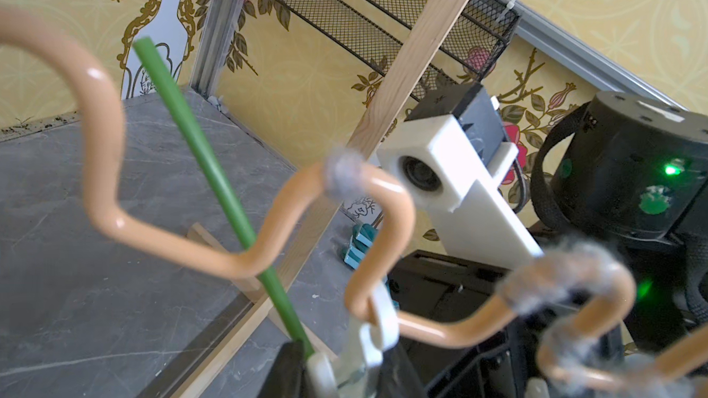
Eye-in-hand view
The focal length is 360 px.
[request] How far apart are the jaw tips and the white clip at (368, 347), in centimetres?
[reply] 1.6 cm
